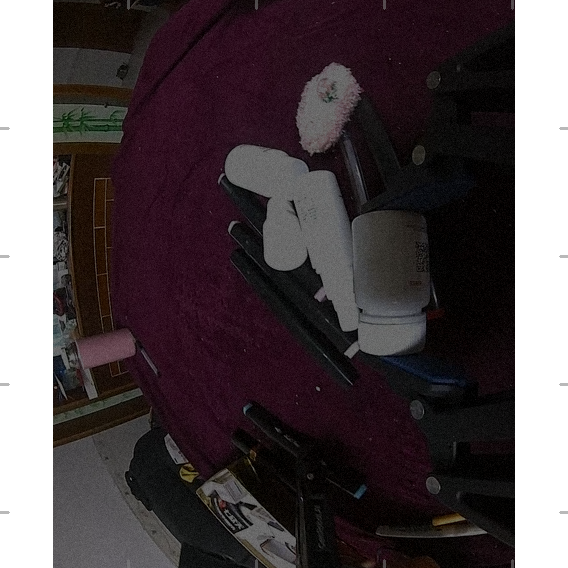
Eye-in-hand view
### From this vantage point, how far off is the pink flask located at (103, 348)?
47.8cm

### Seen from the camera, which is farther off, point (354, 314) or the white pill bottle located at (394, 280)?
point (354, 314)

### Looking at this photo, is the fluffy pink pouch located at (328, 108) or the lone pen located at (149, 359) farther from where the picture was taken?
the lone pen

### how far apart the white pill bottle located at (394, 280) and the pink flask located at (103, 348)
59.5cm

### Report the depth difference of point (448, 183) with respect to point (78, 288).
-82.7cm

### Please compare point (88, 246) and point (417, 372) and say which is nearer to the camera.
point (417, 372)

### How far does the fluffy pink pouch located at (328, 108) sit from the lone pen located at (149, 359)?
51.3cm

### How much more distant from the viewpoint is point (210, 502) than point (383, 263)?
26.5cm

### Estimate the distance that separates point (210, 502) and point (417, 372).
50.2cm

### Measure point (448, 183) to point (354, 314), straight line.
10.8cm

